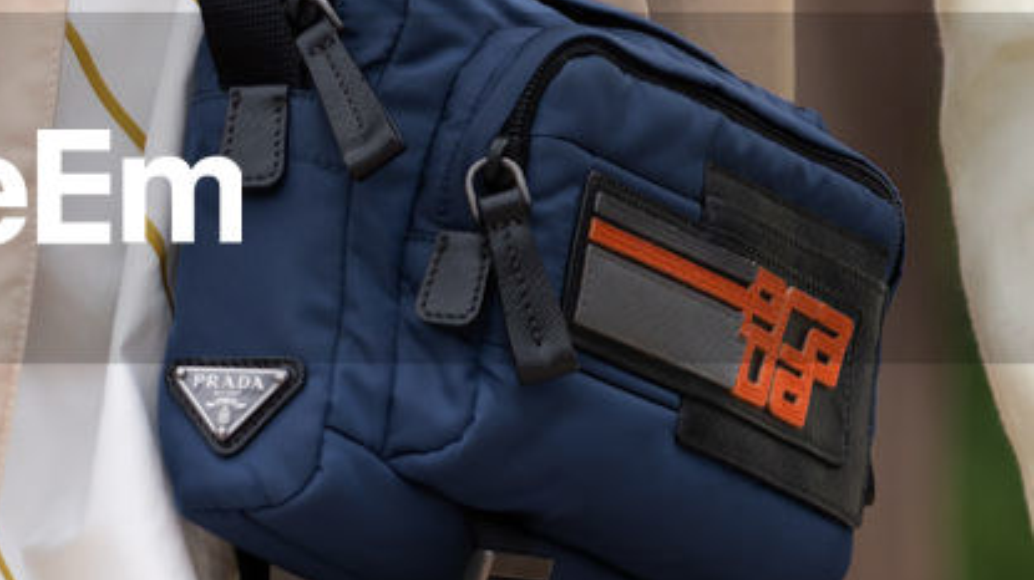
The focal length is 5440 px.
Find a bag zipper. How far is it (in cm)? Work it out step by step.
Position in the image: (678, 88)
Endpoints: (524, 83), (888, 177)
Size in pixels = √((888 - 524)² + (177 - 83)²) = 376 px
True size ≈ 8.6 cm
Distance = focal length × true size / size in pixels = 5440 × 8.6 / 376 = 124.4 cm
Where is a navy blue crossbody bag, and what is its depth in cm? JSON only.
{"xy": [397, 140], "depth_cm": 124.4}
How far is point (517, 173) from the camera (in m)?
1.238
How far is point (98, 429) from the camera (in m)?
1.266
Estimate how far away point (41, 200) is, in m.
1.270
